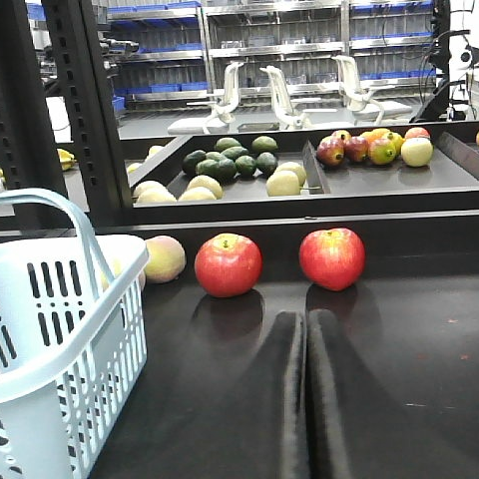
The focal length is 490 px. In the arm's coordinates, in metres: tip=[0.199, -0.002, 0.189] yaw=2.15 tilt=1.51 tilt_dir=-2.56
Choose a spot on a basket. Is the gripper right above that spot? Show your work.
Basket: pixel (68, 348)
Where the gripper would land: below the picture
Offset right in the picture ≈ -0.177 m
Offset up in the picture ≈ 0.201 m
Picture right, in the arm's axes = (cos(yaw), sin(yaw)) = (cos(2.15), sin(2.15)) = (-0.547, 0.837)
Picture up, in the arm's axes = (-sin(yaw), cos(yaw)) = (-0.837, -0.547)
Move = offset right × picture right + offset up × picture up = -0.177 × (-0.547, 0.837) + 0.201 × (-0.837, -0.547) = (-0.071, -0.258) m
Target = tip + move = (0.199, -0.002) + (-0.071, -0.258) = (0.128, -0.260) m
Distance to move = √((-0.071)² + (-0.258)²) = 0.268 m
Lined up (within 0.02 m)? 0.268 ≥ 0.02, so no
